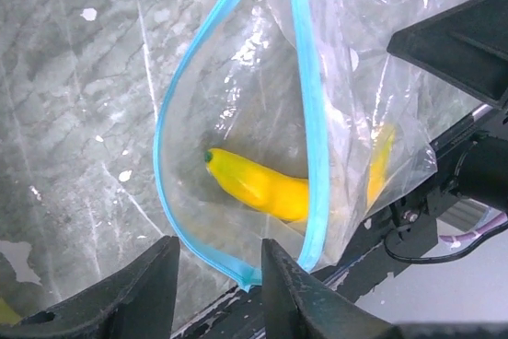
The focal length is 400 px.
Q: In the OpenGL convention, where the camera looks down the negative z axis, which object has a z value nearer to zero, the yellow banana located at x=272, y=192 or the teal zip strip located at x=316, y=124?
A: the teal zip strip
Q: To crop the yellow banana out of the photo while keeping the teal zip strip, which edge should you trim from: bottom or top?
A: bottom
Q: With y measured upward from the image's bottom edge, which of the teal zip strip or the yellow banana comes first when sorting by y ascending?
A: the yellow banana
Q: If the yellow banana and the teal zip strip were towed in a line straight toward the camera, would the yellow banana be in front?
A: no
